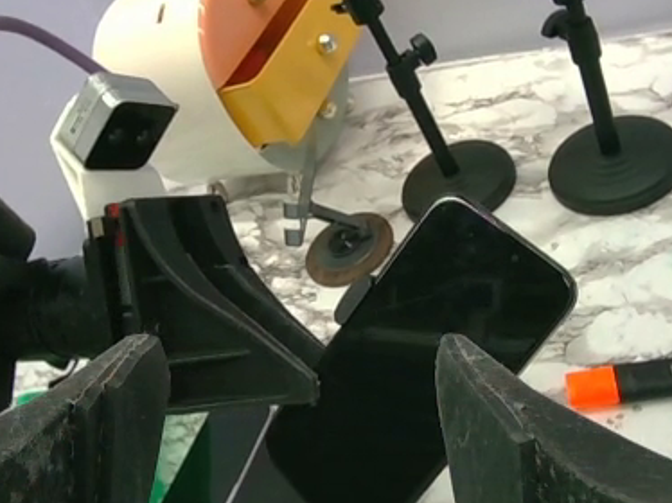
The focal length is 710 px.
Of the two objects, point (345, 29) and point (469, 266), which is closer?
point (469, 266)

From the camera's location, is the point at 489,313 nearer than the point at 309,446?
Yes

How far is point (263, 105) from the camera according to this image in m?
0.668

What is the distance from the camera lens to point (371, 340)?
0.967ft

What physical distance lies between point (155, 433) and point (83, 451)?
0.128 feet

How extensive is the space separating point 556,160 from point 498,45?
0.250 m

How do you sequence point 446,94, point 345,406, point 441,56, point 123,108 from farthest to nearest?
1. point 441,56
2. point 446,94
3. point 123,108
4. point 345,406

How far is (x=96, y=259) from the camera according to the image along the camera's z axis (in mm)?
317

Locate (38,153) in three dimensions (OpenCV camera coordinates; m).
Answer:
(-0.412, -0.136, 0.967)

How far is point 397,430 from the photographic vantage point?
0.935ft

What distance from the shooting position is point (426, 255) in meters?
0.286

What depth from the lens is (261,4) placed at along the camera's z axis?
0.718m

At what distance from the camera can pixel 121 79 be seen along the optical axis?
33.2 centimetres

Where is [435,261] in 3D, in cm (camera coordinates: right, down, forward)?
(4.0, 0.4, 28.4)

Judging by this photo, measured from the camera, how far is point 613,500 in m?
0.063

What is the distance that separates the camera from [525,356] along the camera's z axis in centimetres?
26.5

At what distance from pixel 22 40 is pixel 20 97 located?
0.259ft

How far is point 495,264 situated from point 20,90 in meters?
0.864

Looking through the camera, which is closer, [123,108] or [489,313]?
[489,313]

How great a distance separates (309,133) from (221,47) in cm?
12.9

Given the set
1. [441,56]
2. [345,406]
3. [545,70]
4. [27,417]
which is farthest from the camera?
[441,56]

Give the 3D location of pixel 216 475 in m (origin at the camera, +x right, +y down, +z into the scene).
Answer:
(-0.098, 0.183, 0.574)

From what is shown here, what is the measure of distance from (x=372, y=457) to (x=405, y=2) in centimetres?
66.2
